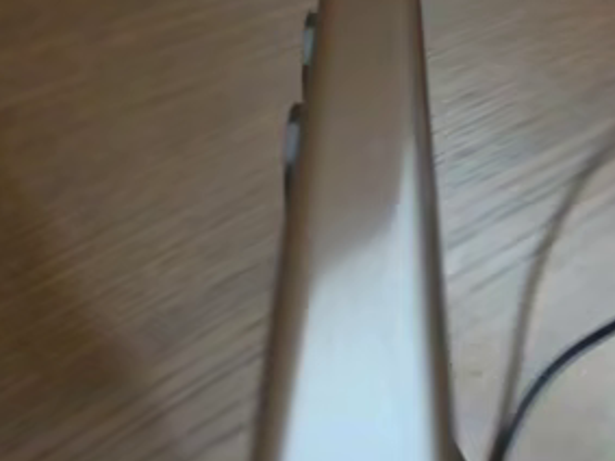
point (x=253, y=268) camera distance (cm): 17.2
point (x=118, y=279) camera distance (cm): 15.4
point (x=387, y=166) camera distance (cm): 7.0
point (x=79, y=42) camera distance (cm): 13.3
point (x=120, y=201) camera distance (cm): 14.8
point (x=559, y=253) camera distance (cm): 24.4
